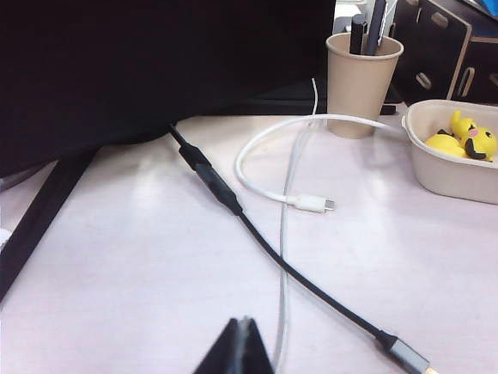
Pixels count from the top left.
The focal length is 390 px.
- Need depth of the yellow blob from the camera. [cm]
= 33.4
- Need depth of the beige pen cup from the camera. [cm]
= 36.2
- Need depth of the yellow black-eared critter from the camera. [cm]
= 33.3
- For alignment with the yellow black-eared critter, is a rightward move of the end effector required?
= yes
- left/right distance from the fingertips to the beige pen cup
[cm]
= right by 8.0
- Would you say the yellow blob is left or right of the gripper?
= right
